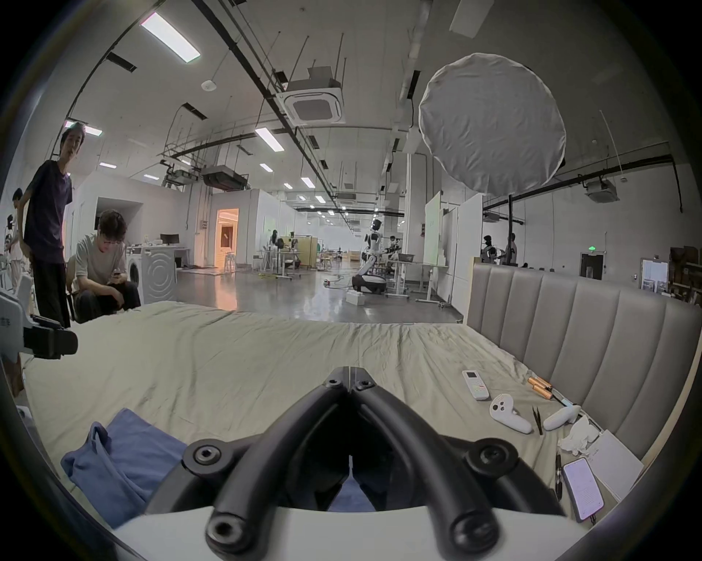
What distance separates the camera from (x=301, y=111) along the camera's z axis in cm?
264.8

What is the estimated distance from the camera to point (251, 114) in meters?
3.615

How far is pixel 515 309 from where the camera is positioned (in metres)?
0.637

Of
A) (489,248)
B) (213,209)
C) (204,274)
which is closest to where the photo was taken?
(489,248)

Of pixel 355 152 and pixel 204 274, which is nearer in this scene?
pixel 204 274

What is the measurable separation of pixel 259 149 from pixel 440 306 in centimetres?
719.7

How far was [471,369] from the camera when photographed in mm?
576

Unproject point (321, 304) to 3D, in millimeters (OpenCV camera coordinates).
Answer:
(-482, 376, 3329)

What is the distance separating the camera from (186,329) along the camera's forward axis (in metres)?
0.699

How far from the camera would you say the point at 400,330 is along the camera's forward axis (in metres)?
0.947

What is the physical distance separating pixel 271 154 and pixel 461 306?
7.257m

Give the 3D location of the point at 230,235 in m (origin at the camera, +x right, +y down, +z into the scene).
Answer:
(-4.336, -1.640, 6.568)

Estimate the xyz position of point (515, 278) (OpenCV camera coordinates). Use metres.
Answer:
(0.646, -0.008, 0.650)

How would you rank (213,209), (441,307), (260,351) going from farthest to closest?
(213,209), (441,307), (260,351)

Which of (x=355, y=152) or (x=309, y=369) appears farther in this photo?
(x=355, y=152)

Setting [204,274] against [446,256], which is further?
[204,274]

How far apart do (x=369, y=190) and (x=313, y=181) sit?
209.3 cm

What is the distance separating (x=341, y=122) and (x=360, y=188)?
170.30 inches

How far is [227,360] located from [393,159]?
7328 mm

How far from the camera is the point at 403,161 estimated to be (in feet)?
19.832

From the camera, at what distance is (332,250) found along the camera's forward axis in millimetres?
6938

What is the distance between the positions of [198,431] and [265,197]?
302.98 inches

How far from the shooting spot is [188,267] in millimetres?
5744
